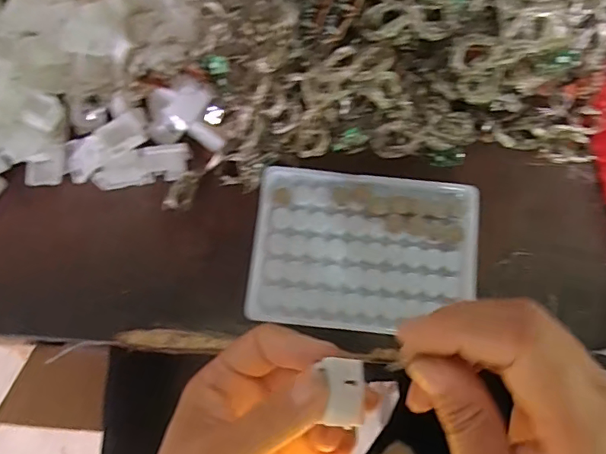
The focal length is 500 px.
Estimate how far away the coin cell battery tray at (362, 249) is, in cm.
30.1
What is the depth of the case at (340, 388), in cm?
21.3
